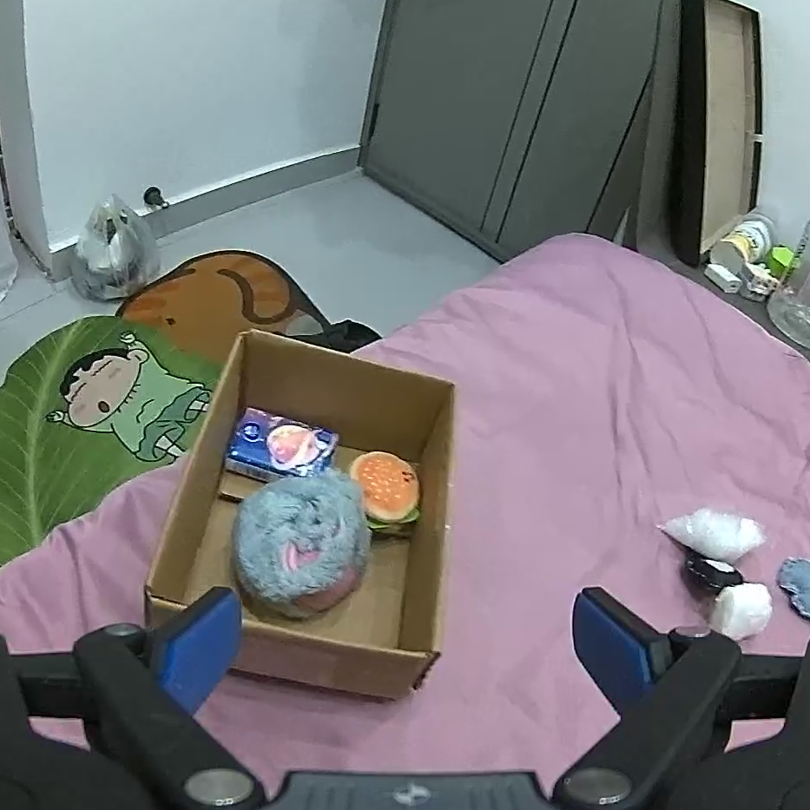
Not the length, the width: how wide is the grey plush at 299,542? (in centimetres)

8.4 centimetres.

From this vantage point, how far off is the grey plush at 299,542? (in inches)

14.4 inches.

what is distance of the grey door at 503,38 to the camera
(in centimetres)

120.1 centimetres.

